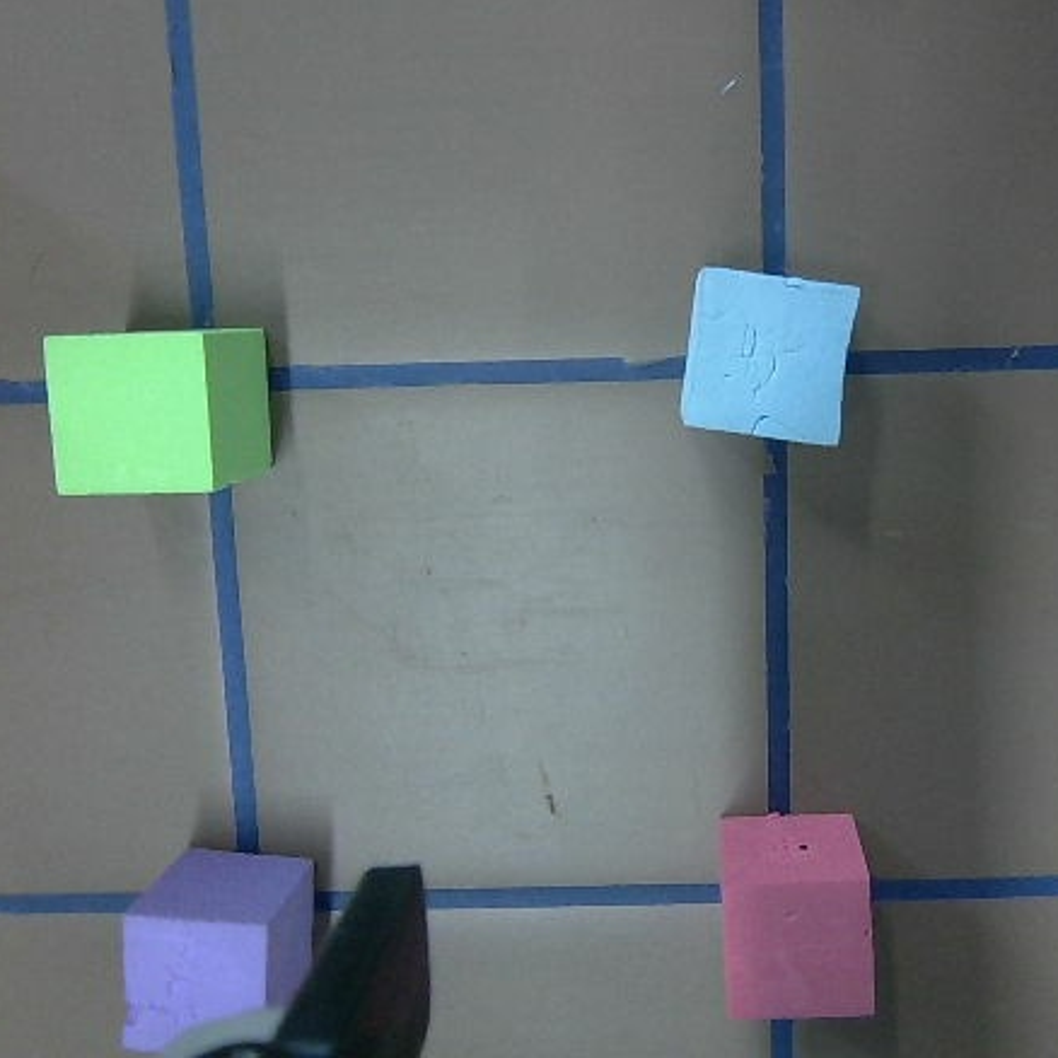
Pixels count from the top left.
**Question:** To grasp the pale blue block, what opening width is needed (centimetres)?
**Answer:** roughly 5.7 centimeters

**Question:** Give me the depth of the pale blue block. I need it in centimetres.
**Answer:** roughly 41.2 centimeters

